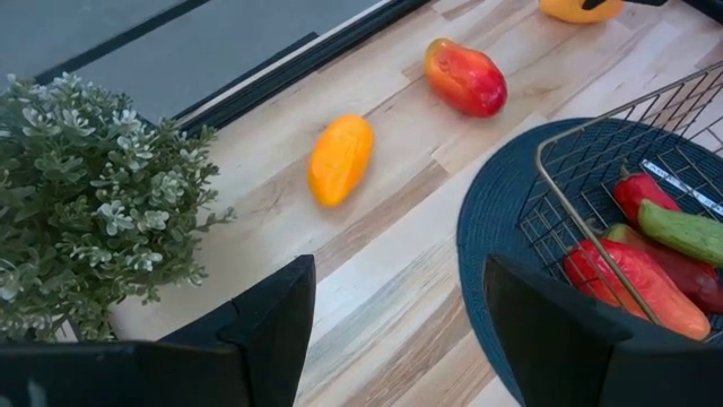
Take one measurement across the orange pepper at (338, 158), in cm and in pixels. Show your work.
Physical size ≈ 5.8 cm
Opposite edges: (315, 146), (364, 172)
Size in pixels = √((364 − 315)² + (172 − 146)²) = 55 px
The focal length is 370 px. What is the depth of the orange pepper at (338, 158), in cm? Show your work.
Depth = focal length × physical size / size in pixels = 370 × 5.8 / 55 = 39.0 cm
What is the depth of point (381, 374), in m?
0.343
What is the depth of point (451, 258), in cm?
38.7
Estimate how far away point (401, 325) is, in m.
0.361
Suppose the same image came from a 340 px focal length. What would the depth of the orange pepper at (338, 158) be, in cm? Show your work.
Depth = focal length × physical size / size in pixels = 340 × 5.8 / 55 = 35.9 cm
